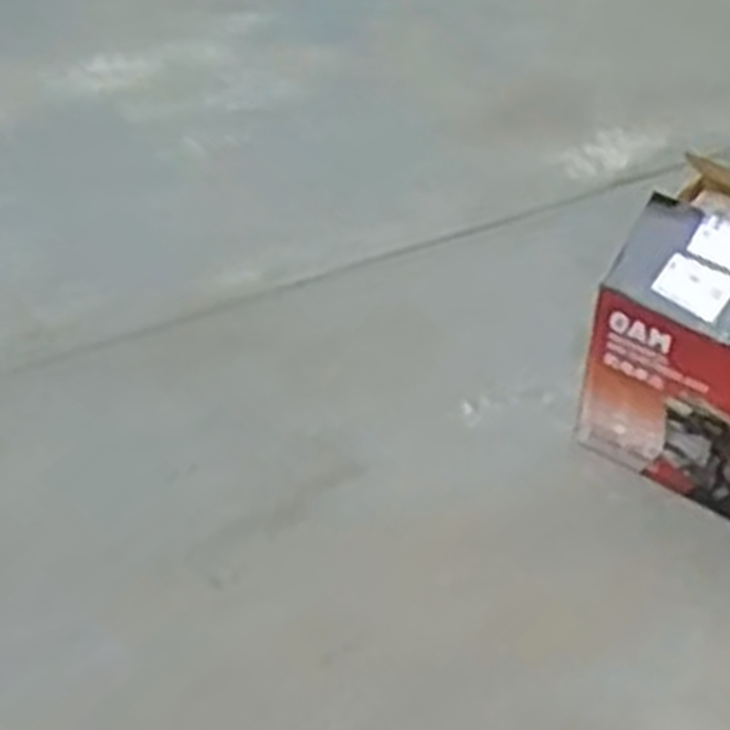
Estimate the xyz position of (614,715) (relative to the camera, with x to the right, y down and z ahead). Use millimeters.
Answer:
(314, 440, 1609)

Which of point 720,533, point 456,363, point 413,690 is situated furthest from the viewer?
point 456,363

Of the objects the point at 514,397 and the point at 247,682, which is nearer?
the point at 247,682

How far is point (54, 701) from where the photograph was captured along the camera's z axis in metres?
1.629

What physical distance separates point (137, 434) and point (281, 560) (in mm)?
315

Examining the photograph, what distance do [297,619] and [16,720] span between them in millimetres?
371

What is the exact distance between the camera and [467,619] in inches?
66.07

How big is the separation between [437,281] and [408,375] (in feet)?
0.661

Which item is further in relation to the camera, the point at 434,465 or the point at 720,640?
the point at 434,465

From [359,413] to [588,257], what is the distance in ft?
1.540

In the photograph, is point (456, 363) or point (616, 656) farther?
point (456, 363)

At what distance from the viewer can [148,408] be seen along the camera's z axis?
6.353ft

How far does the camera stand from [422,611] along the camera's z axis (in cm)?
168.5

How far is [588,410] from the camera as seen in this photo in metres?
1.840

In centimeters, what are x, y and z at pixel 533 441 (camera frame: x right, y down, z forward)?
(24.8, 11.2, 187.8)

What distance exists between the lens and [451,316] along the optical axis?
6.698ft

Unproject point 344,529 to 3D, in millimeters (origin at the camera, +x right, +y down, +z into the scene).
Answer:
(-28, 230, 1789)

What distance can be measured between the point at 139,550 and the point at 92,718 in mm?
250

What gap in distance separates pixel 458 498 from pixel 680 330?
1.325ft

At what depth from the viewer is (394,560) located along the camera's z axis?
1.746m

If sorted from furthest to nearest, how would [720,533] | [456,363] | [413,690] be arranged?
[456,363] → [720,533] → [413,690]

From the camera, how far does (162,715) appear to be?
161.4 centimetres

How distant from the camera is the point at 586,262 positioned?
2.078 metres
